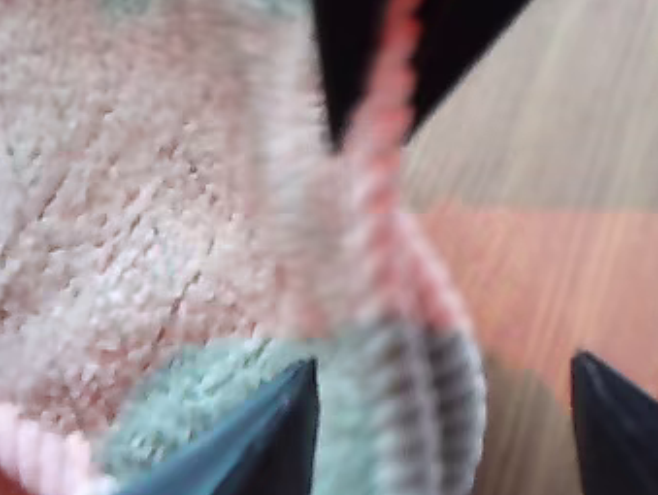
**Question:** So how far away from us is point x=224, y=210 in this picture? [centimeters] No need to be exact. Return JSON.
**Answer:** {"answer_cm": 20}

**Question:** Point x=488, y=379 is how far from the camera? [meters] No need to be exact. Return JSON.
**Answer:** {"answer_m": 0.19}

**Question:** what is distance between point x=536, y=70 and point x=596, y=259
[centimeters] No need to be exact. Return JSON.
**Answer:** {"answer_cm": 5}

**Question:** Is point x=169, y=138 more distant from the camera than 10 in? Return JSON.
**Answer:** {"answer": false}

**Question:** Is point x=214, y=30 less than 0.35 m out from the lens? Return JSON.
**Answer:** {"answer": true}

